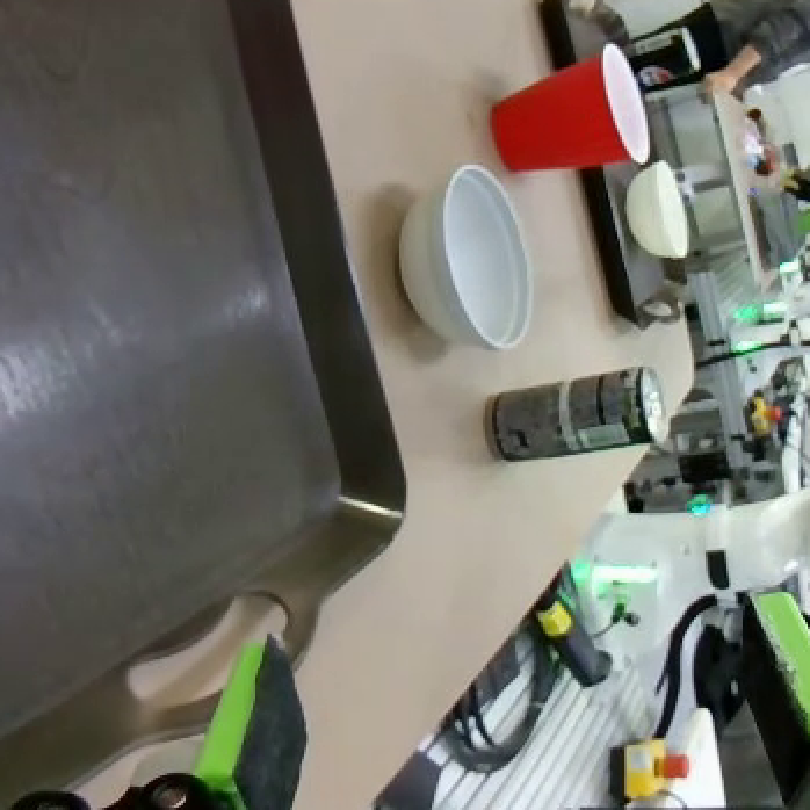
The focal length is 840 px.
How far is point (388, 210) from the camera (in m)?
0.496
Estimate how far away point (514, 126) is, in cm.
62.2
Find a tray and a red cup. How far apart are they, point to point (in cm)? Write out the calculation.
Tray: at (73, 409), depth ≈ 29.0 cm
Red cup: at (583, 119), depth ≈ 57.7 cm
Gap in the image plane ≈ 28.8 cm
Depth gap = 57.7 - 29.0 = 28.7 cm
Distance = √(gap in the image plane² + depth gap²) = √(28.8² + 28.7²) = 40.7 cm
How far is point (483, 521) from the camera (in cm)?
53.0
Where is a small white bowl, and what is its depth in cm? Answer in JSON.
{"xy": [479, 235], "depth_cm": 53.3}
